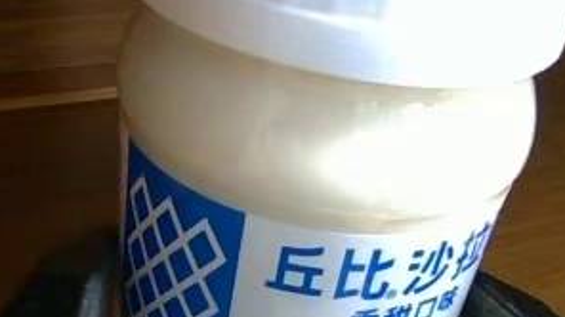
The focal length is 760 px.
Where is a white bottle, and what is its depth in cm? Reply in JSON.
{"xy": [359, 2], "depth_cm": 6.9}
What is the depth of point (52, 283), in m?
0.096
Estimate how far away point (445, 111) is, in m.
0.079
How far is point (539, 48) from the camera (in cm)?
7.7
